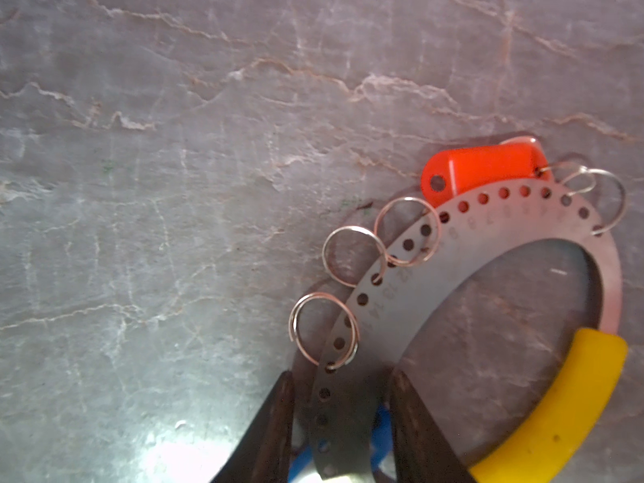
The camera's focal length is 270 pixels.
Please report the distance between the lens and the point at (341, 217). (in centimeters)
10.3 cm
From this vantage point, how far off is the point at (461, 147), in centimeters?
10.3 cm
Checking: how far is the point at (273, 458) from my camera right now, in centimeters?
7.2 cm
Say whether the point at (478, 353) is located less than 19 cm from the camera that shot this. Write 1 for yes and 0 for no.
1
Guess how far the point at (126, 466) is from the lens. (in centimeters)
10.1 cm
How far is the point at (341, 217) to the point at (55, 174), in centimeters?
10.7 cm
